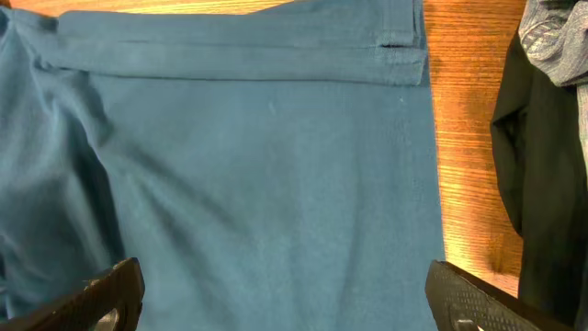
<question>The cloth at column 217, row 137, left of the hand or right of it? Tell me briefly.</question>
<answer>Should be left.</answer>
<question>The dark garment at column 534, row 129, left of the hand or right of it? Tell me briefly.</question>
<answer>Should be right.</answer>
<question>Given the gripper's current pointing direction, how far ahead of the fingertips is the dark garment at column 534, row 129? (Unit: mm) Tell me briefly.</question>
<answer>105mm or so.</answer>
<question>What's the vertical misalignment between the gripper heading and the dark garment at column 534, row 129, seen in the wrist cam? (Unit: mm) Tell me briefly.</question>
<answer>Jog 15mm up.</answer>
<question>After going 440mm forward, am I still short of the cloth at column 217, row 137? Write 1 for yes and 0 for no.</question>
<answer>0</answer>
